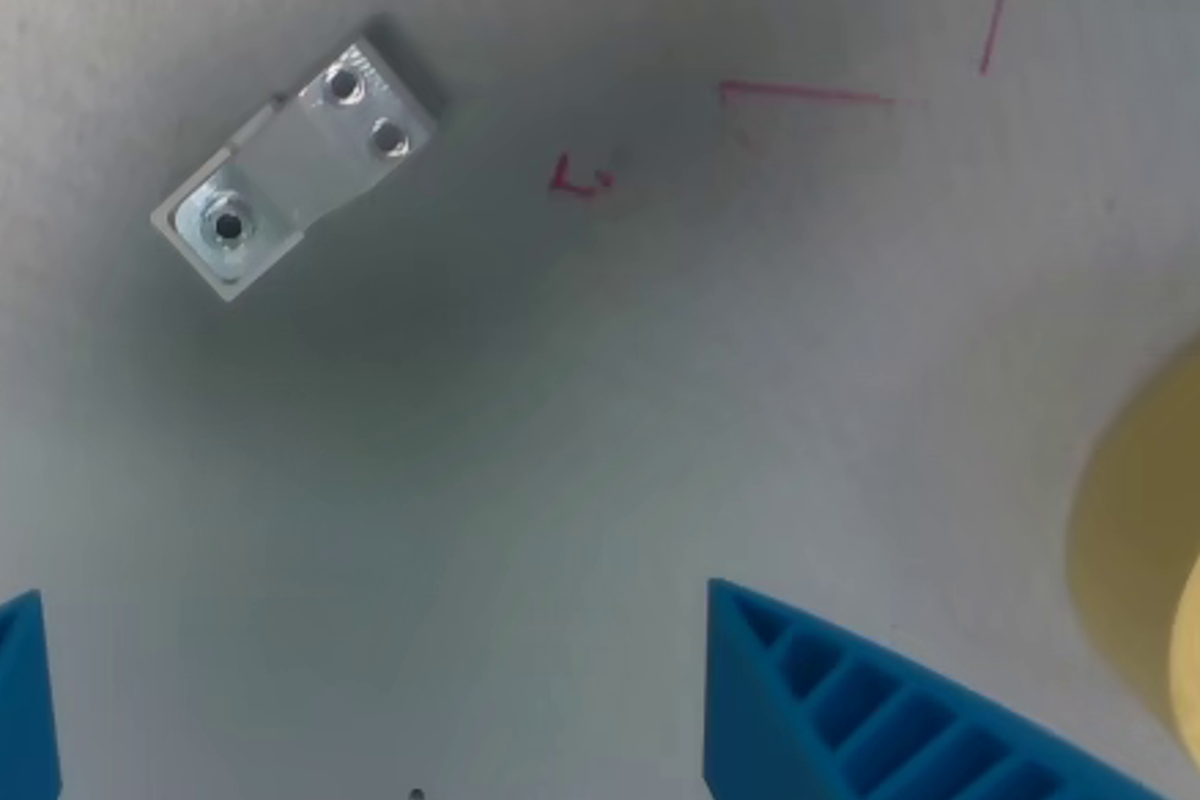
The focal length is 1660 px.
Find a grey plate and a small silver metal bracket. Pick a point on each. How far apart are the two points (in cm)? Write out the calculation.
Grey plate: at (382, 494), depth ≈ 35.3 cm
Small silver metal bracket: at (294, 163), depth ≈ 29.8 cm
Difference in the image plane ≈ 6.1 cm
Depth difference = 35.3 - 29.8 = 5.5 cm
Straight-line distance = √(difference in the image plane² + depth difference²) = √(6.1² + 5.5²) = 8.2 cm
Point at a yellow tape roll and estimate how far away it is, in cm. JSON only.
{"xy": [1163, 532], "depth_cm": 33.3}
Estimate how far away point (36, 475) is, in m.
0.351
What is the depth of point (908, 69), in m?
0.320
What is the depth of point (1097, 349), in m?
0.343
